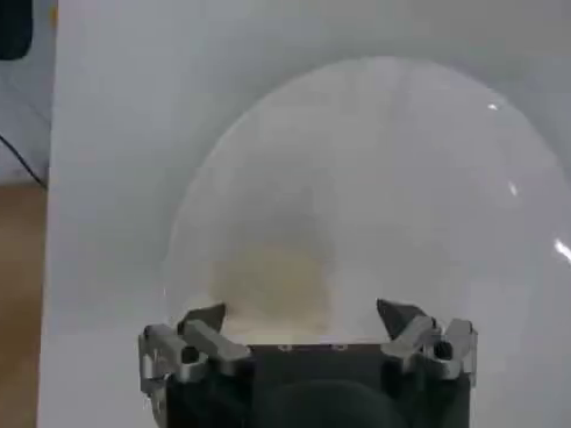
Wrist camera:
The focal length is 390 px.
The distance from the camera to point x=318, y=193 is 27.5 centimetres.
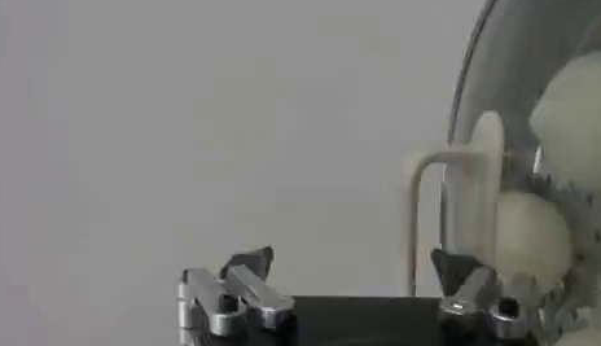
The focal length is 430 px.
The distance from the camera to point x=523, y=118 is 29.3 centimetres.
